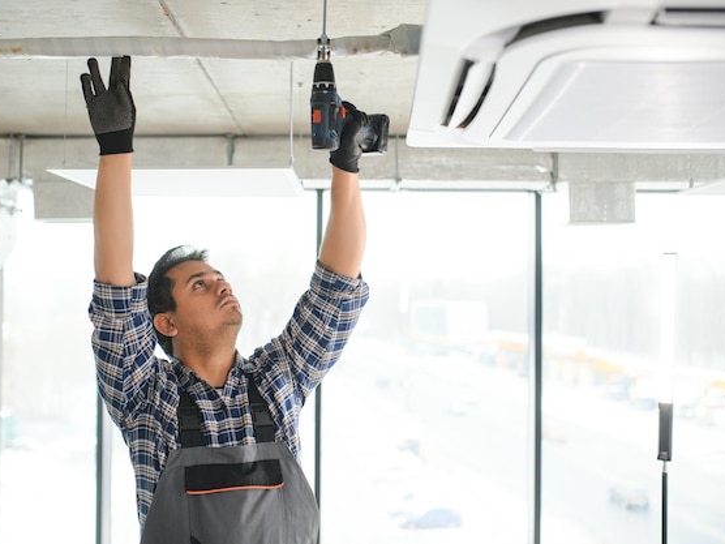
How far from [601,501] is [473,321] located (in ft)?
3.97

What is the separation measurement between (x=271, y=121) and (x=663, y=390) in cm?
212

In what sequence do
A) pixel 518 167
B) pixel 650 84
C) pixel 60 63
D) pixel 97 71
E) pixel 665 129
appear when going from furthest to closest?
pixel 518 167 > pixel 60 63 > pixel 97 71 > pixel 665 129 > pixel 650 84

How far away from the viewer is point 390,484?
4188 millimetres

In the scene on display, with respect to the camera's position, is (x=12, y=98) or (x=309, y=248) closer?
(x=12, y=98)

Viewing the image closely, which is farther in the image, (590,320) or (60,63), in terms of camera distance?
(590,320)

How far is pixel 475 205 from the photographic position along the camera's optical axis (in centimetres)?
426

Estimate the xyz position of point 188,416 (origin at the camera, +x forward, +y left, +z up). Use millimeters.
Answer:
(1538, 356, -296)

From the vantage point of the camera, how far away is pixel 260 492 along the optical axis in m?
1.51

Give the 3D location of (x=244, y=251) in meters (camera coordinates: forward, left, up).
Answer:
(4.18, 0.66, 0.12)

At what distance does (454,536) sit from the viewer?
4.17 metres

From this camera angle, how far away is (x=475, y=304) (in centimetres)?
425

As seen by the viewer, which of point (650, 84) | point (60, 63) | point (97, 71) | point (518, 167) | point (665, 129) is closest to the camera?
point (650, 84)

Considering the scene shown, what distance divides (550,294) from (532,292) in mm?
104

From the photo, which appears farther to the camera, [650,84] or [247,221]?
[247,221]

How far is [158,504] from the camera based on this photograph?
1462 millimetres

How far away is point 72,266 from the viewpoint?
4174mm

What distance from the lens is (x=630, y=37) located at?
66 cm

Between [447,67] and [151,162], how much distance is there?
3.14 metres

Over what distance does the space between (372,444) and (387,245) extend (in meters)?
1.10

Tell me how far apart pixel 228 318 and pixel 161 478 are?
397mm

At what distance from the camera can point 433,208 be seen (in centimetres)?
424

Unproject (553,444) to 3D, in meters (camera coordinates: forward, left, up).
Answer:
(4.23, -1.06, -0.96)
